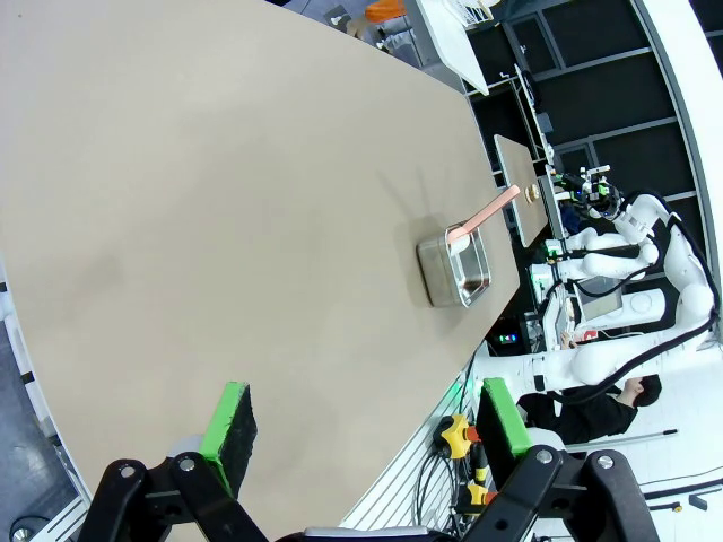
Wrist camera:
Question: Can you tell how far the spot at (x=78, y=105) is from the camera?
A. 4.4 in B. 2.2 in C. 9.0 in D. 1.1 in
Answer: C

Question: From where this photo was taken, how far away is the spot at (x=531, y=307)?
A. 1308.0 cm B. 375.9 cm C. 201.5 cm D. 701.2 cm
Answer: C

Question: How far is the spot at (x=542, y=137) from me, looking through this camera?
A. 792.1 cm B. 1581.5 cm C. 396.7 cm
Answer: C

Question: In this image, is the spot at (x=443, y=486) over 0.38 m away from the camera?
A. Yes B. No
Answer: A

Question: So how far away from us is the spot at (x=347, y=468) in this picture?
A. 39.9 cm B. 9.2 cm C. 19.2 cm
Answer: A

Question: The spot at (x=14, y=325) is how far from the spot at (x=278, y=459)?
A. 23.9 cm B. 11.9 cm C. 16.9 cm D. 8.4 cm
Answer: A

